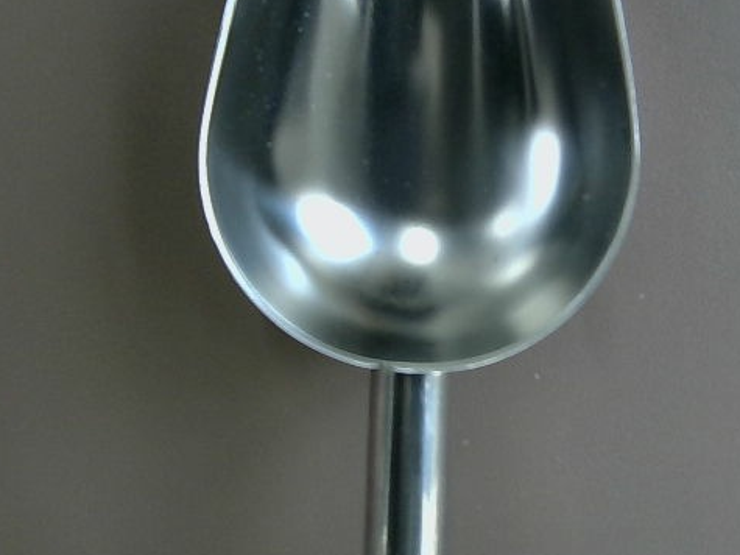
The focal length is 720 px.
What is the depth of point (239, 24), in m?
0.17
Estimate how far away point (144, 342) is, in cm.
21.0
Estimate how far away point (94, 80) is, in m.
0.20
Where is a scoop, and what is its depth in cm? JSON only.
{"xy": [404, 222], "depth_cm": 17.7}
